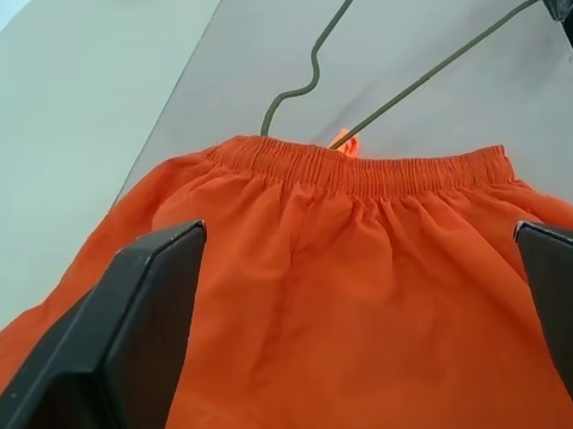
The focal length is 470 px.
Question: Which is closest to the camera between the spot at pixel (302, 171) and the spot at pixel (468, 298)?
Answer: The spot at pixel (468, 298)

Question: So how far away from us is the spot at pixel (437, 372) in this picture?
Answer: 22.8 cm

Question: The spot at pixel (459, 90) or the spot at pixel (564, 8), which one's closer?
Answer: The spot at pixel (564, 8)

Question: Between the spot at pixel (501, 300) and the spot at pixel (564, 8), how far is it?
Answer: 22.3 cm

